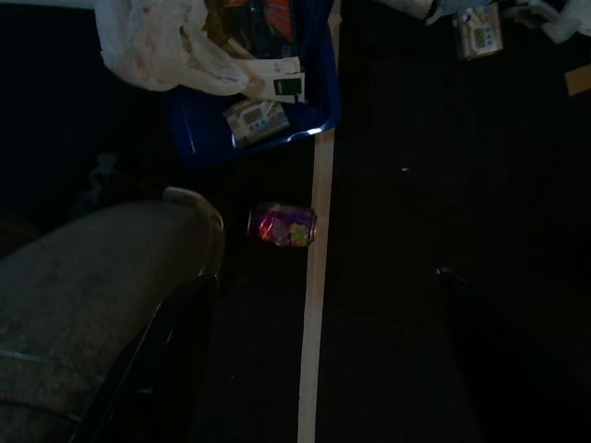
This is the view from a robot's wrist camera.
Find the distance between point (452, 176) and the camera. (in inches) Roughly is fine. 24
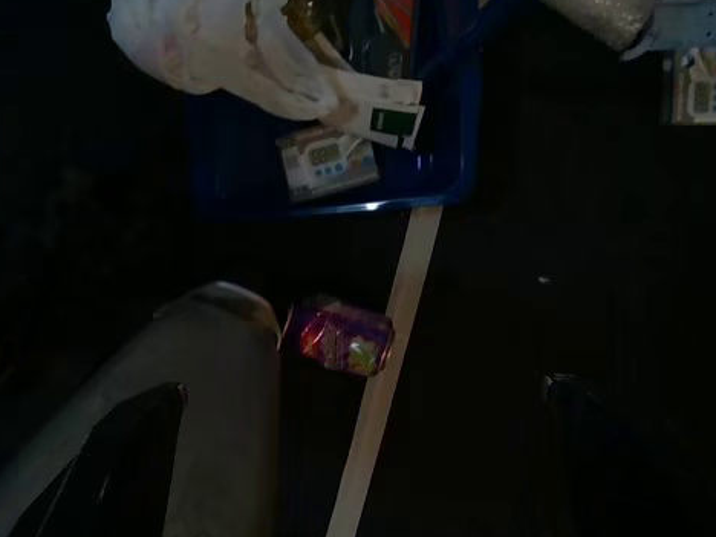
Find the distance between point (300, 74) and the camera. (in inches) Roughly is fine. 20
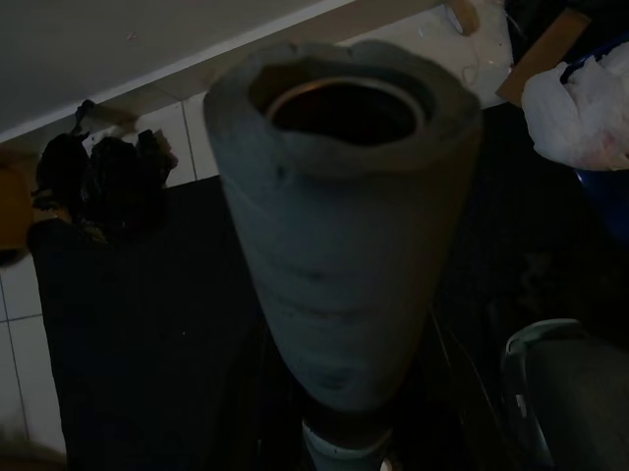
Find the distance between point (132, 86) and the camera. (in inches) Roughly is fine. 28
